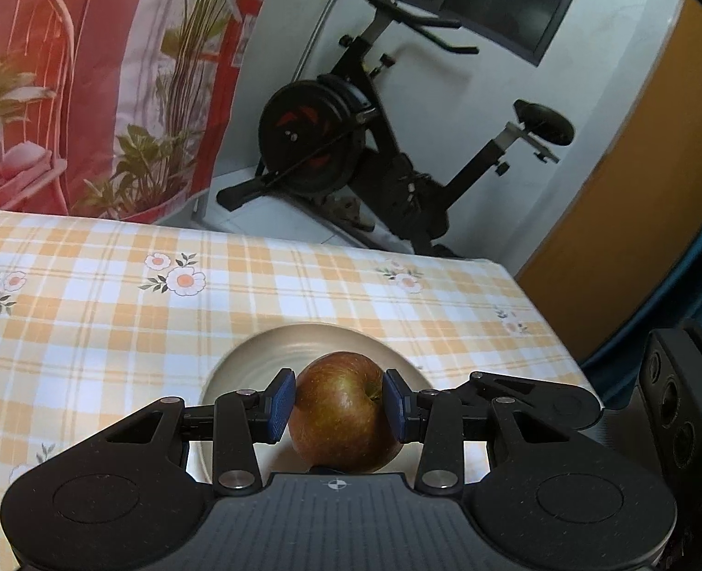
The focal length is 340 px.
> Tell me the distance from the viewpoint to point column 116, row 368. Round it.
The camera is 8 inches from point column 116, row 368.
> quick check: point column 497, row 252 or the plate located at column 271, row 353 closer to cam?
The plate located at column 271, row 353.
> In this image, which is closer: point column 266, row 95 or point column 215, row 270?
Point column 215, row 270 is closest.
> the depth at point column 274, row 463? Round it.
It's 8 inches away.
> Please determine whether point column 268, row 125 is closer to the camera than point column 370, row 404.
No.
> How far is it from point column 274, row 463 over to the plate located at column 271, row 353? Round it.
I'd say 3 inches.
